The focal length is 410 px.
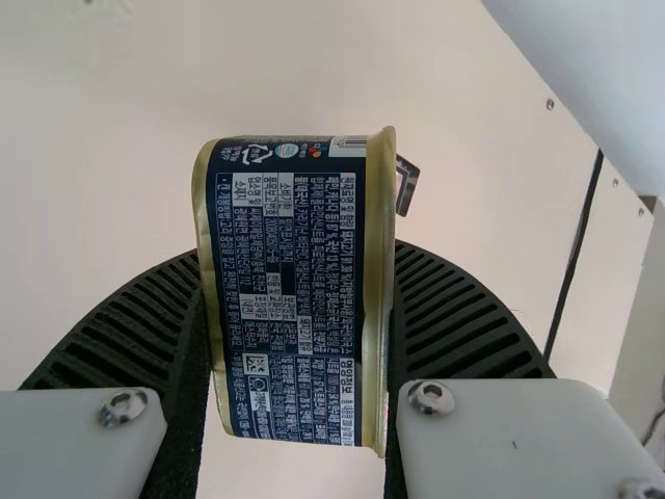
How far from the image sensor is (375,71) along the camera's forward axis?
12.81 inches

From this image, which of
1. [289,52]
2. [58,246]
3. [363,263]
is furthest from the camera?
[289,52]

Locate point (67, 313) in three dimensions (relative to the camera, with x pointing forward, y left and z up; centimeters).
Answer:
(22.1, 14.6, -3.9)

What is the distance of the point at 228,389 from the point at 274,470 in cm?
23.2

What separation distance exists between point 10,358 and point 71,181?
96 mm

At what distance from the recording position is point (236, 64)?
26.4cm

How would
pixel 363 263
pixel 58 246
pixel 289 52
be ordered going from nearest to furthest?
pixel 363 263 < pixel 58 246 < pixel 289 52

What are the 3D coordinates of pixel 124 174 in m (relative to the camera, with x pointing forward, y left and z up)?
(0.229, 0.118, 0.039)

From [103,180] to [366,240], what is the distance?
0.618ft

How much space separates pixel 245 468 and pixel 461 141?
334 mm

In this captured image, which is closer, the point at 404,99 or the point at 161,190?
the point at 161,190

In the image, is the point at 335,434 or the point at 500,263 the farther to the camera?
the point at 500,263

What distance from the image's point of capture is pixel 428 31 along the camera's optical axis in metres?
0.350

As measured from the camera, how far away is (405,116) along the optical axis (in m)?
0.344

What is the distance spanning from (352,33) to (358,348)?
282mm

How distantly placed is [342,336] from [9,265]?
0.644 feet

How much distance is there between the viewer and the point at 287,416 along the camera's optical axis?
111 mm

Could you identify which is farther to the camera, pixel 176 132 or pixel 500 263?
pixel 500 263

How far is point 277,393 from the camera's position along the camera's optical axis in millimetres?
109

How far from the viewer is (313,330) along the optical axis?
0.102m

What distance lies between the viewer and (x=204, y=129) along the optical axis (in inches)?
10.07

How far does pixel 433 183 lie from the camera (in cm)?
37.3

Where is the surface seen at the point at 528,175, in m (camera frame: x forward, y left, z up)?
(0.465, -0.226, 0.078)
